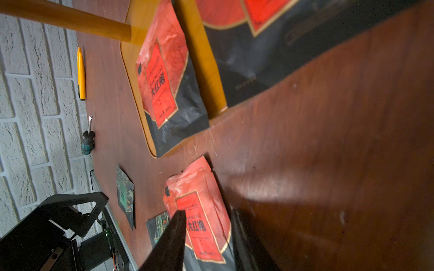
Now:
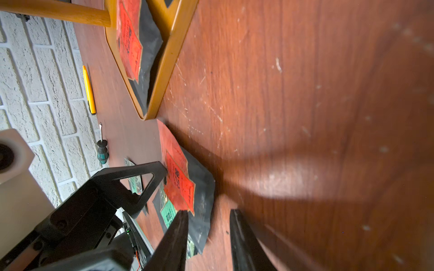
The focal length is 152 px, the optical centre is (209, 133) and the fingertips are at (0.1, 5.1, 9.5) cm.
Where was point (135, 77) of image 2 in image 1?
[157, 121]
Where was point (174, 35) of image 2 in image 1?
[220, 115]
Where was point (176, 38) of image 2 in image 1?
[221, 117]
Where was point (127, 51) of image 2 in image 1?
[151, 91]
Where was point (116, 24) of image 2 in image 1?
[139, 49]
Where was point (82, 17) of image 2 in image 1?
[101, 31]
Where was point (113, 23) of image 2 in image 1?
[135, 41]
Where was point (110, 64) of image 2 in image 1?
[117, 69]
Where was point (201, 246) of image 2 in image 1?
out of view
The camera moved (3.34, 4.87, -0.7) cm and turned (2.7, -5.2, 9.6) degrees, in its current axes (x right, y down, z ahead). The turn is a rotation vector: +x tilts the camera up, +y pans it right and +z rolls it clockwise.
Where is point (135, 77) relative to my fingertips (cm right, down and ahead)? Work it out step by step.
Match in image 1: (157, 121)
Lens distortion: small
Corrected for the turn = (157, 121) rotated by (-2.7, 5.2, -9.6) degrees = (171, 136)
Parallax in y = 136 - 77 = 59 px
Pixels from centre = 136 - 133 = 3 px
Depth = (focal length × move down - pixels from centre × move ahead) / parallax = (152 × 4.87 - 3 × (-0.7)) / 59 = (740.24 - (-2.1)) / 59 = 742.34 / 59 = 12.6 cm
Right of the camera ≈ -6.1 cm
Down from the camera ≈ -4.3 cm
From the fingertips = (right, down, depth) - fingertips = (-6.1, -4.3, 12.6) - (0.1, 5.1, 9.5) = (-6.2, -9.4, 3.1) cm
Would closing now pinch that exact spot? no
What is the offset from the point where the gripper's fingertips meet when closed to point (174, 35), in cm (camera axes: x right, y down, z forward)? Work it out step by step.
Match in image 1: (220, 115)
Lens distortion: small
Corrected for the turn = (220, 115) rotated by (-2.7, 5.2, -9.6) degrees = (231, 119)
Parallax in y = 119 - 35 = 84 px
Pixels from centre = 119 - 133 = -14 px
Depth = (focal length × move down - pixels from centre × move ahead) / parallax = (152 × 4.87 - (-14) × (-0.7)) / 84 = (740.24 - 9.8) / 84 = 730.44 / 84 = 8.7 cm
Right of the camera ≈ -2.0 cm
Down from the camera ≈ -5.2 cm
From the fingertips = (right, down, depth) - fingertips = (-2.0, -5.2, 8.7) - (0.1, 5.1, 9.5) = (-2.1, -10.3, -0.8) cm
Would closing now pinch that exact spot? no
